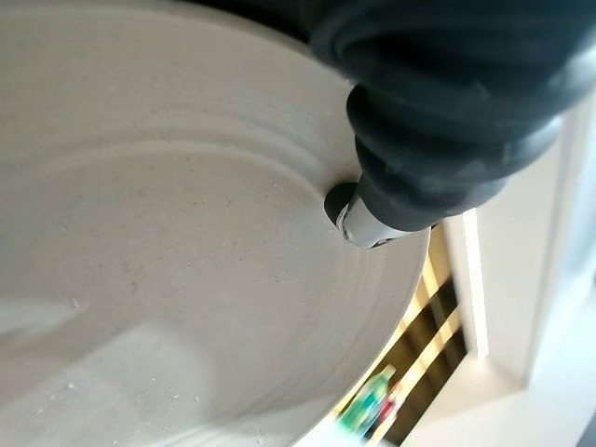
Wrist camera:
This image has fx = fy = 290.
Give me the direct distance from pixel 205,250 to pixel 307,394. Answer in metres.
0.104 m

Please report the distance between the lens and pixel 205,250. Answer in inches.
5.3 in

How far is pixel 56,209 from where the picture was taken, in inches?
4.4 in

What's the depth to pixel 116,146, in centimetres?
11.0 cm

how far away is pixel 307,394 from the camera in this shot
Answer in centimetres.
17.1 cm

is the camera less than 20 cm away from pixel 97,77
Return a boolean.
true

